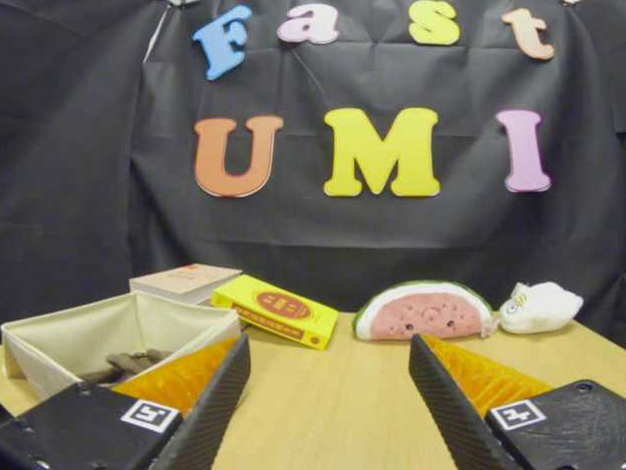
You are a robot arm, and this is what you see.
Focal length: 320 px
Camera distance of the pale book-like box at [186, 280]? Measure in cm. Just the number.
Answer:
73.3
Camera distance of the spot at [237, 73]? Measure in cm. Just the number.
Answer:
100.0
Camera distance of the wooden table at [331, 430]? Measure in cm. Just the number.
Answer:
36.2
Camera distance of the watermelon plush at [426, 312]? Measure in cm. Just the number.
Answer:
62.5
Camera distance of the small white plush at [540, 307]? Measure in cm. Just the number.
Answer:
54.7
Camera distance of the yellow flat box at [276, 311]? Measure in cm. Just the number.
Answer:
65.5
